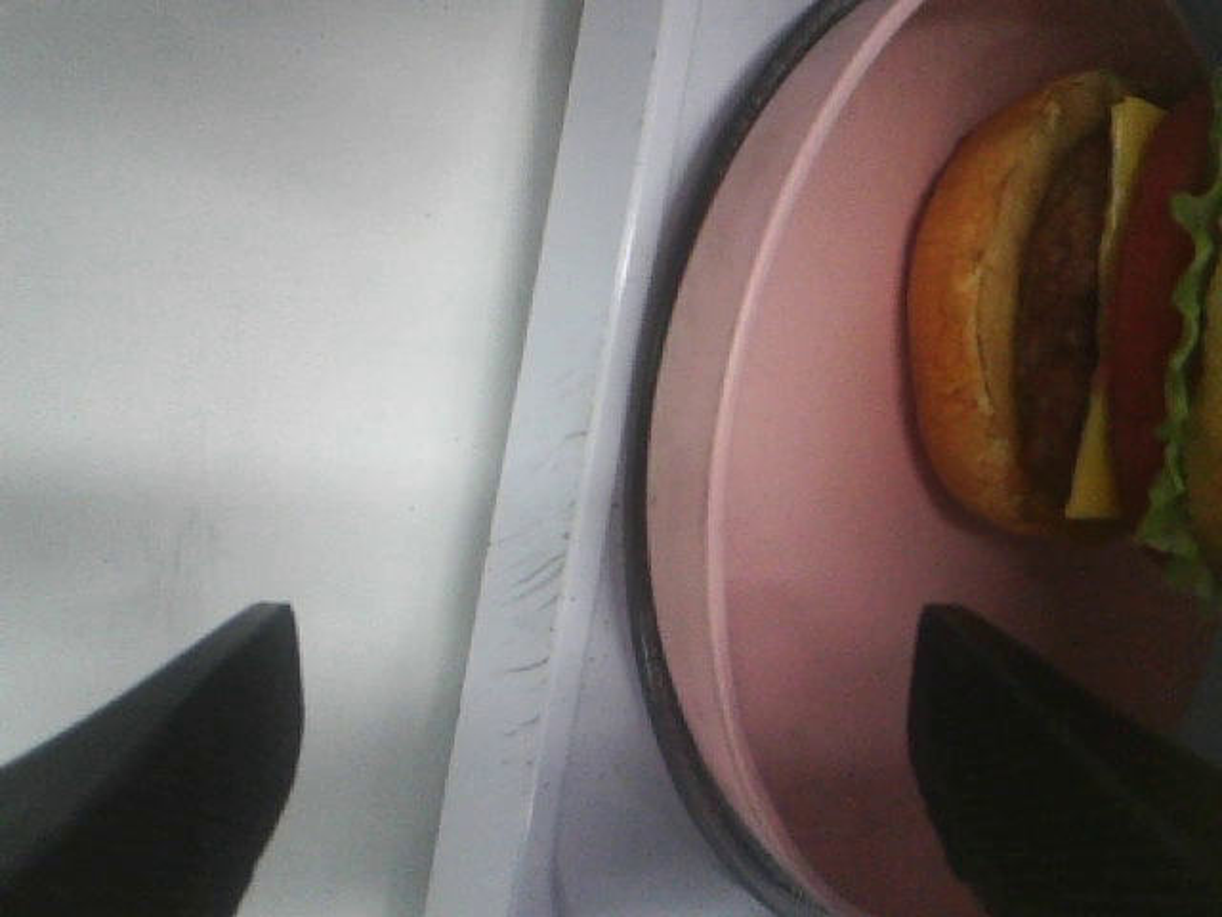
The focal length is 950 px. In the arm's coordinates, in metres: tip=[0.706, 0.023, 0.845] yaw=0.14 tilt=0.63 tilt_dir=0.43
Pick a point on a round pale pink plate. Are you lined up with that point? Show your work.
Round pale pink plate: pixel (800, 574)
Spot straight below the gripper: (343, 503)
Error right in the image ≈ 0.078 m
Error up in the image ≈ -0.015 m
Image right, in the arm's axes = (cos(yaw), sin(yaw)) = (cos(0.14), sin(0.14)) = (0.990, 0.140)
Image up, in the arm's axes = (-sin(yaw), cos(yaw)) = (-0.140, 0.990)
Move = error right · image right + error up · image up = 0.078 · (0.990, 0.140) + (-0.015) · (-0.140, 0.990) = (0.079, -0.004) m
Target = tip + move = (0.706, 0.023) + (0.079, -0.004) = (0.785, 0.019) m
Distance to move = √(0.079² + (-0.004)²) = 0.079 m
Lined up (within 0.02 m)? 0.079 ≥ 0.02, so no
